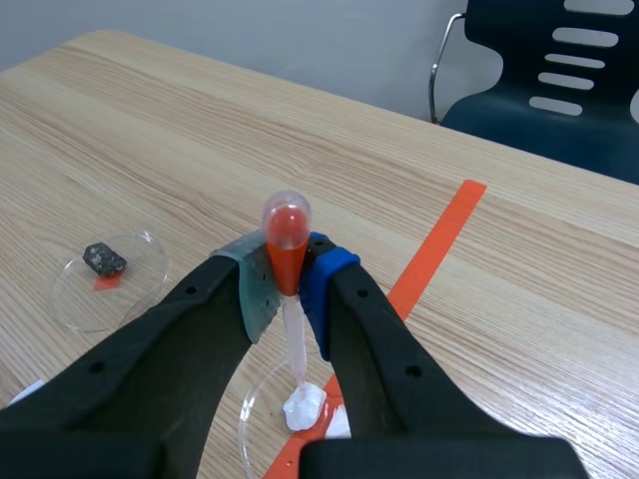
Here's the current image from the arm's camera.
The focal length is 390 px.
estimated depth of the white mineral near (305, 407) (cm): 22.3
the surface at (54, 308) depth value (cm): 29.6
the surface at (375, 104) camera distance (cm): 106.3
less depth (the surface at (385, 106) vs the surface at (73, 210)): surface at (73, 210)
the surface at (6, 324) depth value (cm): 29.0
far object the surface at (278, 335) vs the surface at (221, 351): surface at (278, 335)
the white mineral near (305, 407) → the surface at (54, 308) length (cm): 21.4
